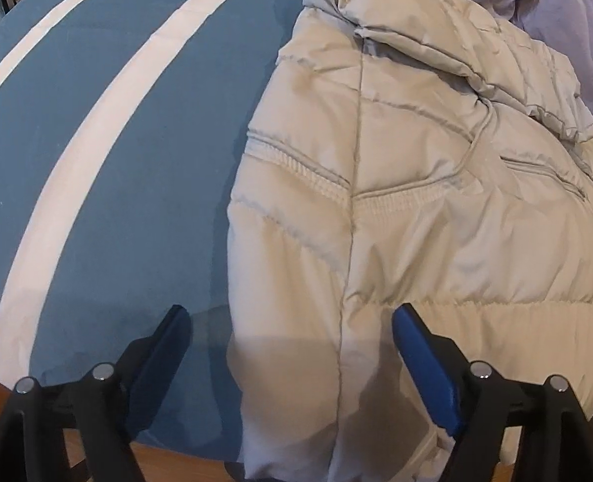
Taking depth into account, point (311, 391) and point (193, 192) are 10.1 centimeters apart.
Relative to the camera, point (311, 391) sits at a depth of 9.5 centimeters.
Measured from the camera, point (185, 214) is 13.3 centimeters away.
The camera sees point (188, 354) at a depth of 11.7 centimeters.
